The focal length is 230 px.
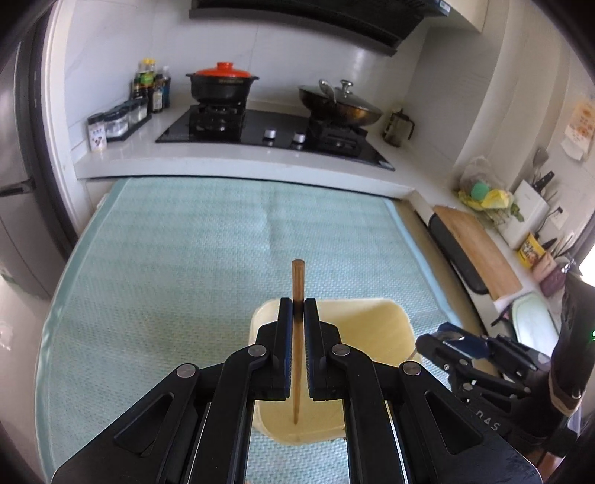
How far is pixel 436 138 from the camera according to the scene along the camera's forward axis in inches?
29.96

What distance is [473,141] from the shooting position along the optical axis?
611 millimetres

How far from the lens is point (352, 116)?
0.644 metres

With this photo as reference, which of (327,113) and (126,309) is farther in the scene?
(327,113)

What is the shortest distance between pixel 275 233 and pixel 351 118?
0.493m

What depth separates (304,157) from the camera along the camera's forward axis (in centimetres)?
59.4

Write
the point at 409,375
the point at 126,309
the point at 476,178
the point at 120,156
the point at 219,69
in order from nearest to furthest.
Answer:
the point at 409,375 → the point at 126,309 → the point at 120,156 → the point at 219,69 → the point at 476,178

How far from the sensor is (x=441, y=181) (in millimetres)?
765

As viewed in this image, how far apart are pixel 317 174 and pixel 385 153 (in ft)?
1.445

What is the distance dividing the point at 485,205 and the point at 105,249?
108.9 centimetres

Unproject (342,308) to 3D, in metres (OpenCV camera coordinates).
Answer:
(0.047, 0.062, 0.224)

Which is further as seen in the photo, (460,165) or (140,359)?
(460,165)

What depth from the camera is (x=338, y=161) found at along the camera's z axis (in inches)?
24.93

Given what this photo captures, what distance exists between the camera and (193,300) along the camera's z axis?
312mm

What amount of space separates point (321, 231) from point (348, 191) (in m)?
0.208

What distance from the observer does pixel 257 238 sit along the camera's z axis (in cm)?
43.1

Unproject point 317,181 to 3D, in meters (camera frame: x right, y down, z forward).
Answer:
(0.056, -0.170, 0.589)
